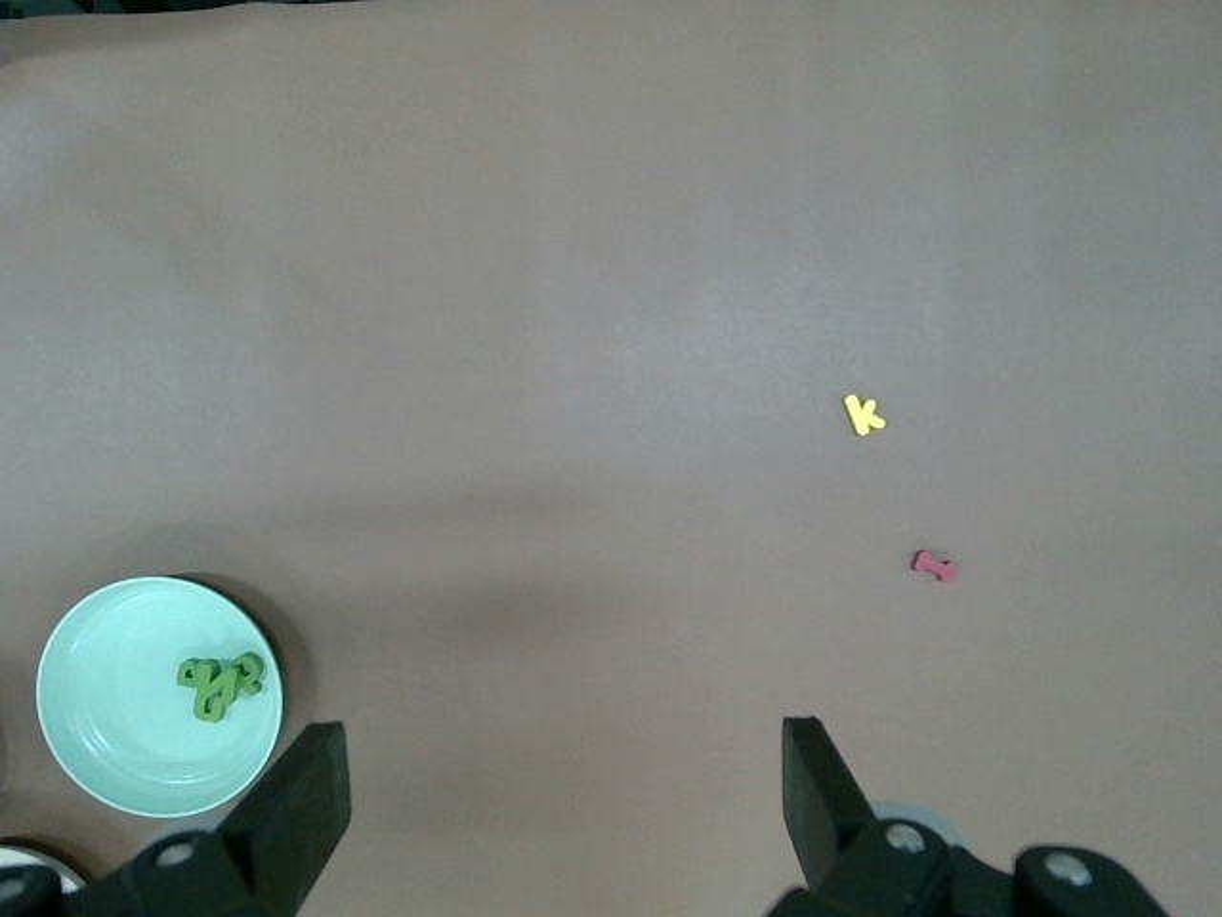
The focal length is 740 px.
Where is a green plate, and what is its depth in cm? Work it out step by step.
Position in the image: (125, 734)
Opposite edges: (159, 577), (159, 816)
Apparent span = 816 - 577 = 239 px
Real span ≈ 19.7 cm
Depth = focal length * real span / apparent span = 740 * 19.7 / 239 = 61.0 cm
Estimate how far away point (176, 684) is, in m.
0.612
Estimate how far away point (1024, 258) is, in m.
0.581
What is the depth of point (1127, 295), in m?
0.581
